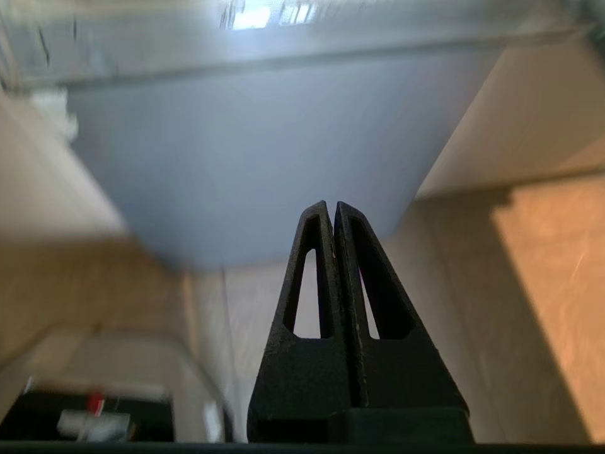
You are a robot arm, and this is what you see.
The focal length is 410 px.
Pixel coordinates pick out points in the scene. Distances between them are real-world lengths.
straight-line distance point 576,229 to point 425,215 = 17.3 inches
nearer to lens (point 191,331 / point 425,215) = point 191,331
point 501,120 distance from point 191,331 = 34.4 inches
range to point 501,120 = 34.1 inches
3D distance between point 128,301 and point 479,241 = 38.5 inches
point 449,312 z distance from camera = 42.4 inches
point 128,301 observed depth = 41.4 inches
